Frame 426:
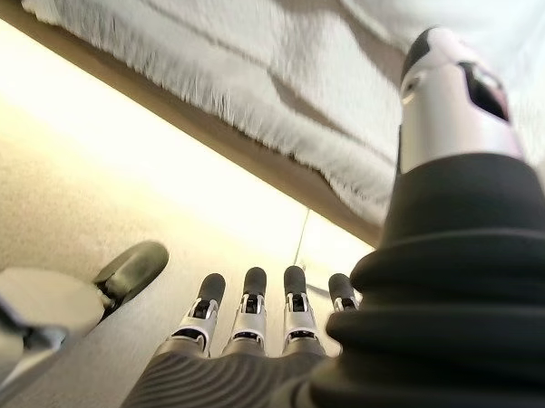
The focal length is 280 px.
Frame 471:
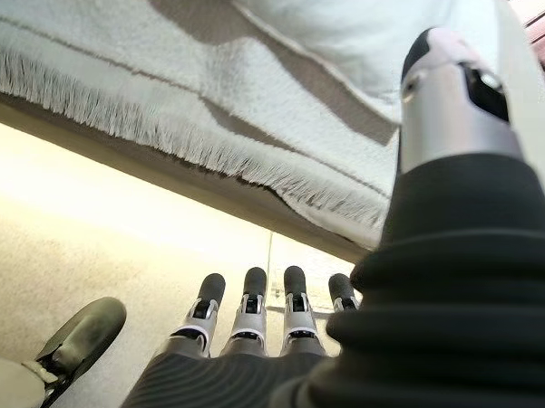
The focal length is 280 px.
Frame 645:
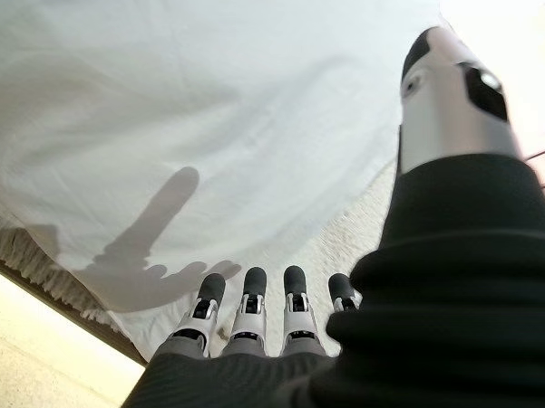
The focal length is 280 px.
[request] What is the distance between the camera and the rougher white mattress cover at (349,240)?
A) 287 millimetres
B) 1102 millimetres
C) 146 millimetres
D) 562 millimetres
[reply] A
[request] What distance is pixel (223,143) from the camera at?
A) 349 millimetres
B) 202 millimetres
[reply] B
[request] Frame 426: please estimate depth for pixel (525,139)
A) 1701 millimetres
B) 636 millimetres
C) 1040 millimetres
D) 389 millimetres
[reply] D
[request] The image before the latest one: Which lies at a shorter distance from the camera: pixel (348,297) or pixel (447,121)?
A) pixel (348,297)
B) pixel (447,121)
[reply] B
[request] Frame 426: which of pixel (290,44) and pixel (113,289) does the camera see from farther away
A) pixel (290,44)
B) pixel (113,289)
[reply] B
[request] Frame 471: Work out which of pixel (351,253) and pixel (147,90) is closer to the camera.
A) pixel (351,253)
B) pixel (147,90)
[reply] B
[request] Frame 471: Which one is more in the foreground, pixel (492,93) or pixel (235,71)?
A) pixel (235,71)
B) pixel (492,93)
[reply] B
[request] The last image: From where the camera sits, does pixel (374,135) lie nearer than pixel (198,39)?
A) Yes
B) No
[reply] B
